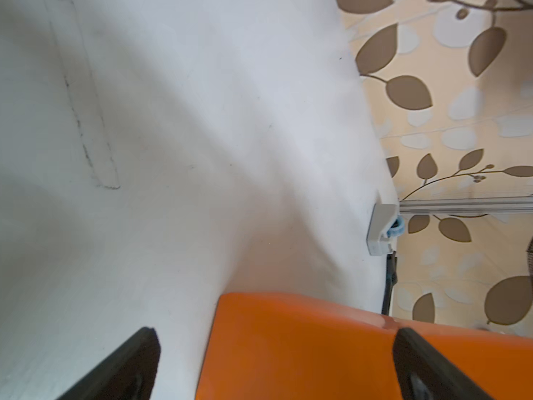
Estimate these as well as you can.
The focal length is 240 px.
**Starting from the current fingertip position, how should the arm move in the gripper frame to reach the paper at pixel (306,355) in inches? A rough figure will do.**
1 in right, 2 in down and 1 in forward

